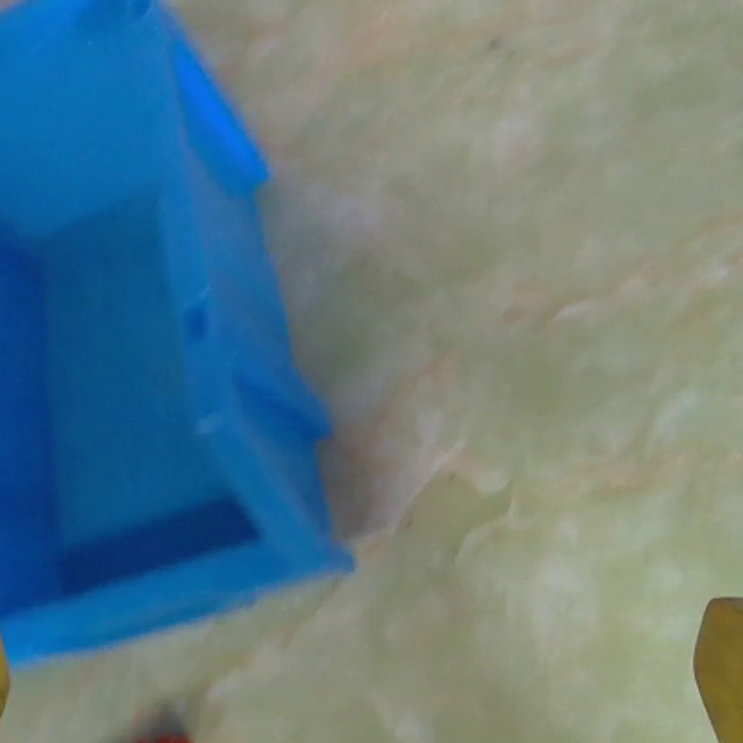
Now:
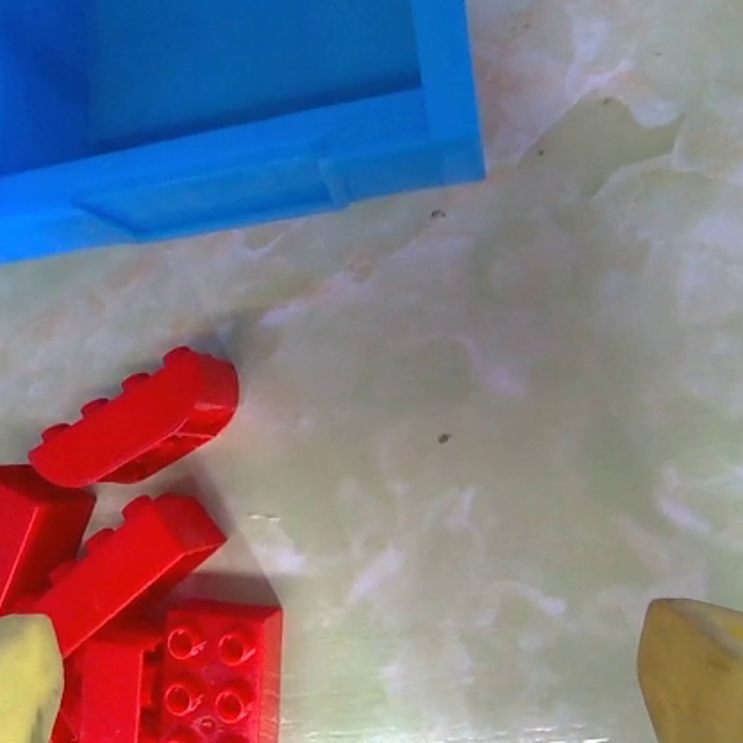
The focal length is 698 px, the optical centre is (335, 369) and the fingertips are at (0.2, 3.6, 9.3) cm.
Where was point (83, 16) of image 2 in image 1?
[46, 451]
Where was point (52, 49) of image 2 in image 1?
[20, 495]
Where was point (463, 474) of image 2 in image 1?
out of view
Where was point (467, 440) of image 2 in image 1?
out of view
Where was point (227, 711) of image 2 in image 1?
out of view
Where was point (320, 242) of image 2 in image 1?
[247, 617]
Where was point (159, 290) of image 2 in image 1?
[124, 673]
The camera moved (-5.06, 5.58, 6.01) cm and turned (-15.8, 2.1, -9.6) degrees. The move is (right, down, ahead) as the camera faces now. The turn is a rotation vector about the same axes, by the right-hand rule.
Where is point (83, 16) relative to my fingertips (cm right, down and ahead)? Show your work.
Same point in image 1: (46, 451)
Lens distortion: small
Corrected for the turn = (46, 451) rotated by (15.8, -2.1, 9.6) degrees = (17, 204)
Shift in y = 204 − 16 = 188 px
Pixels from centre = 204 − 369 = -165 px
Depth = (focal length × move down − pixels from centre × move ahead) / shift = (698 × 5.58 − (-165) × 6.01) / 188 = (3894.84 − (-991.65)) / 188 = 4886.49 / 188 = 26.0 cm
Right of the camera ≈ -9.5 cm
Down from the camera ≈ -13.3 cm
Offset = (right, down, depth) − fingertips = (-9.5, -13.3, 26.0) − (0.2, 3.6, 9.3) = (-9.7, -16.9, 16.7) cm
Between the fingers? no
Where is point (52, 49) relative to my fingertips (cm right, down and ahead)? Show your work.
Same point in image 1: (20, 495)
Lens distortion: small
Corrected for the turn = (20, 495) rotated by (15.8, -2.1, 9.6) degrees = (-12, 245)
Shift in y = 245 − 49 = 196 px
Pixels from centre = 245 − 369 = -124 px
Depth = (focal length × move down − pixels from centre × move ahead) / shift = (698 × 5.58 − (-124) × 6.01) / 196 = (3894.84 − (-745.24)) / 196 = 4640.08 / 196 = 23.7 cm
Right of the camera ≈ -9.7 cm
Down from the camera ≈ -11.0 cm
Offset = (right, down, depth) − fingertips = (-9.7, -11.0, 23.7) − (0.2, 3.6, 9.3) = (-9.9, -14.6, 14.4) cm
Between the fingers? no
